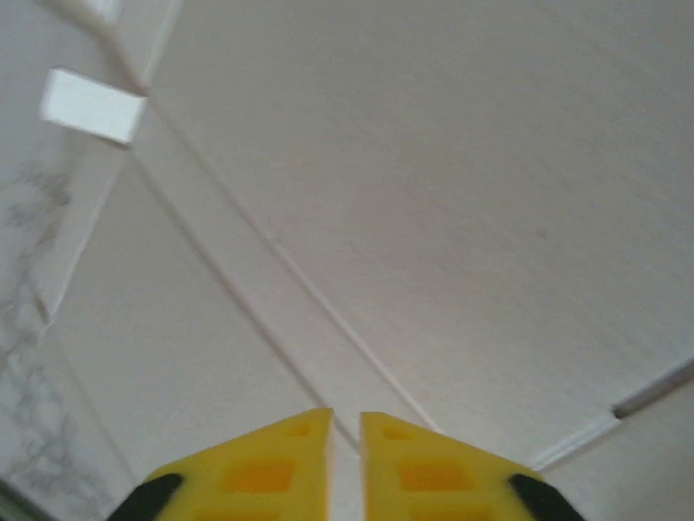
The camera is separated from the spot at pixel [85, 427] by 10.1 inches.
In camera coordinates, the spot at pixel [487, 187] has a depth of 4.6 inches.
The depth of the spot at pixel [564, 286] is 4.4 inches.
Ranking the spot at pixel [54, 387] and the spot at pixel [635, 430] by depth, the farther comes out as the spot at pixel [54, 387].
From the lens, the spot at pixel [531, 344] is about 4.6 inches away.
